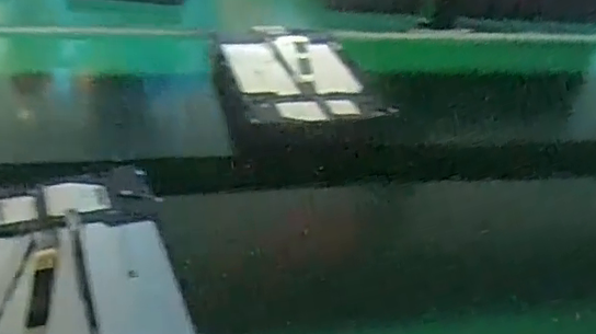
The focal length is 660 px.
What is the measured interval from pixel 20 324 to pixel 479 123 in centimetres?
84.7

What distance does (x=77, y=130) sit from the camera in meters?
1.184

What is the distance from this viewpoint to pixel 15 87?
109.1cm

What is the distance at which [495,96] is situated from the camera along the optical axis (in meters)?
1.076

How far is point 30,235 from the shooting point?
45.3 centimetres

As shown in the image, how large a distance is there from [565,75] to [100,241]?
2.861 ft

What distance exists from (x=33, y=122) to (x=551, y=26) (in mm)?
877

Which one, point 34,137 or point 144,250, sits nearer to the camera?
point 144,250

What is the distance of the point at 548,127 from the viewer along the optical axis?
1099 mm

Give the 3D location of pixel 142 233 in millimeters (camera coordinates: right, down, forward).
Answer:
(-111, 48, 471)

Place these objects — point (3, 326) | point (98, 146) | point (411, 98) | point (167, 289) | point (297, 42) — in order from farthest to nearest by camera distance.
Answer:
point (98, 146), point (411, 98), point (297, 42), point (167, 289), point (3, 326)

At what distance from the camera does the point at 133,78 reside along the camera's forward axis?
124.6 centimetres

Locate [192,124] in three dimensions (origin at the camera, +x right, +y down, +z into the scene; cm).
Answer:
(-20.8, -8.4, 129.9)

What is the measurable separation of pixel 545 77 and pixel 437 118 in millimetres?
187

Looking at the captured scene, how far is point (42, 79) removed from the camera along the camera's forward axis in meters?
1.114

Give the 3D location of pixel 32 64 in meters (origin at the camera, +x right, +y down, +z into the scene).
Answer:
(-0.445, -0.173, 1.103)

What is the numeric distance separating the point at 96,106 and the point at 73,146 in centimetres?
8.7

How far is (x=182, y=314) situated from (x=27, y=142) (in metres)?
0.829

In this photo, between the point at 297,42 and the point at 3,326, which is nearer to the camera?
the point at 3,326

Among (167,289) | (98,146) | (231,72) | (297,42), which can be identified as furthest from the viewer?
(98,146)

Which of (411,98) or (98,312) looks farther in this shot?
(411,98)

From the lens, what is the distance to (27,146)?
1136 mm

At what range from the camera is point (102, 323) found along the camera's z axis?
39.9 centimetres
